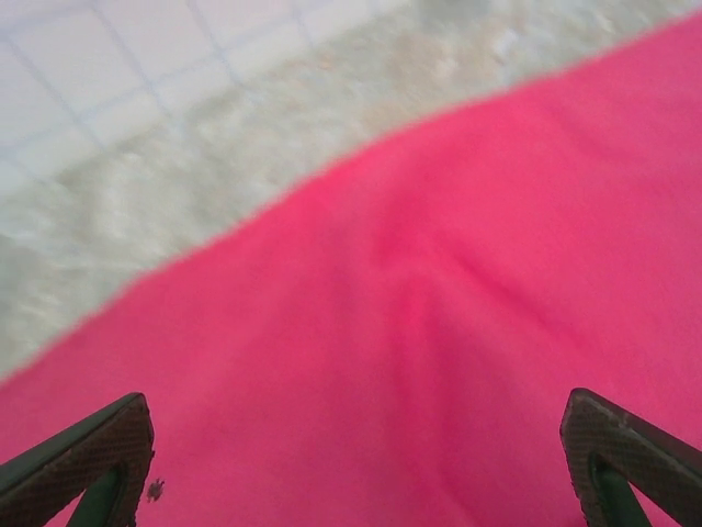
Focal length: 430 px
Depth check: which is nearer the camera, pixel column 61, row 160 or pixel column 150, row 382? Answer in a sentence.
Of pixel column 150, row 382 and pixel column 61, row 160, the one nearer the lens is pixel column 150, row 382.
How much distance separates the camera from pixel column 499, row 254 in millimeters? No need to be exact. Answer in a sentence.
From the look of it, pixel column 499, row 254 is 229 mm from the camera.
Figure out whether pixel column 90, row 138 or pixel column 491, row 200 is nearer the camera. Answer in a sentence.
In the comparison between pixel column 491, row 200 and pixel column 90, row 138, the closer to the camera is pixel column 491, row 200.
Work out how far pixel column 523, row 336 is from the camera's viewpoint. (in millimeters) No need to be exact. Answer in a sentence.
From the lens, pixel column 523, row 336 is about 200 mm away.
